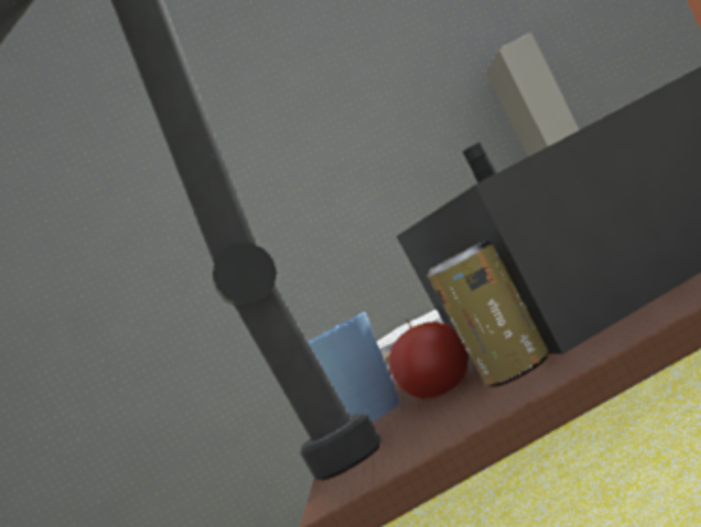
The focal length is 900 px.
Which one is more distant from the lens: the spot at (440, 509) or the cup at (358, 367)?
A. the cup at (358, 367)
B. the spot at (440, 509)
B
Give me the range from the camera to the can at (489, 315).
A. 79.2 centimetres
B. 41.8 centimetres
A
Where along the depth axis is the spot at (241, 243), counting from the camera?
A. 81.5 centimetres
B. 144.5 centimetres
A
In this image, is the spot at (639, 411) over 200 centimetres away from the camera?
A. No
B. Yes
B
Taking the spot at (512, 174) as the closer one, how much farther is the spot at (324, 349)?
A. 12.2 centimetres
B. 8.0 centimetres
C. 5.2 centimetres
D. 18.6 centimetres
D
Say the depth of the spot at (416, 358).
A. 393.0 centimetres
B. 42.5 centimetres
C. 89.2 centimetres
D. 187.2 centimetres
C
